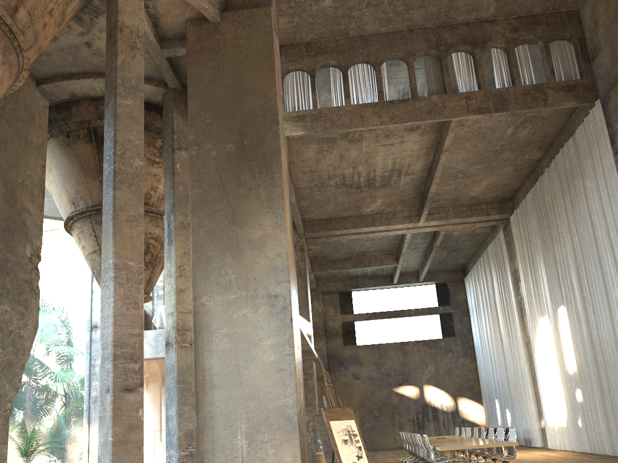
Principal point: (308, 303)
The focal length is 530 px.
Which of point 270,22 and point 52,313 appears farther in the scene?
point 52,313

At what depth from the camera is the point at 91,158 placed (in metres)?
8.06

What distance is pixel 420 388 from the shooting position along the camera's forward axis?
28466mm

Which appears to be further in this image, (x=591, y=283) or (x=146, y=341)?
(x=591, y=283)

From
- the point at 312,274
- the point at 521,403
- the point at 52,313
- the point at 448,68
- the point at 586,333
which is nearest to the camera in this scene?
the point at 448,68

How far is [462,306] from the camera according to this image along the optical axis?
29.3 m

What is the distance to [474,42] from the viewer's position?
45.8 ft

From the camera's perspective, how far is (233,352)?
18.5 ft

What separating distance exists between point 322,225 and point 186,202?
45.3 feet

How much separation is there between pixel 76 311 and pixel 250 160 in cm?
2471

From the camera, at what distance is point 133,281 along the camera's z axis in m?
5.26

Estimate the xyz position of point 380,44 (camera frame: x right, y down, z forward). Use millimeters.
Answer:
(1914, -6935, 14195)

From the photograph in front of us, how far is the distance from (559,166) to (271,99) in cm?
1224

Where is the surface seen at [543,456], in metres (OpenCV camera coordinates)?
(7.16, 4.69, 16.19)

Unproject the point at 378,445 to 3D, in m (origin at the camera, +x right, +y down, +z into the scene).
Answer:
(3.68, 7.54, 27.99)

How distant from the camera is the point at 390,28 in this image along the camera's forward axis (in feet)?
46.4

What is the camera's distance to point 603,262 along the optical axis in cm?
1348

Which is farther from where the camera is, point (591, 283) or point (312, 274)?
point (312, 274)

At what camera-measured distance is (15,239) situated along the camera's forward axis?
6.75 m

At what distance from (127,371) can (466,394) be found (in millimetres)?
25632

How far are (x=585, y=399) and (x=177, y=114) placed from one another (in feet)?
44.5

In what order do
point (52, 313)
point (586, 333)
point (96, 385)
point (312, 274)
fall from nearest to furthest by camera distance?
point (96, 385), point (586, 333), point (312, 274), point (52, 313)

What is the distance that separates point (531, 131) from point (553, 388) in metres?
8.24
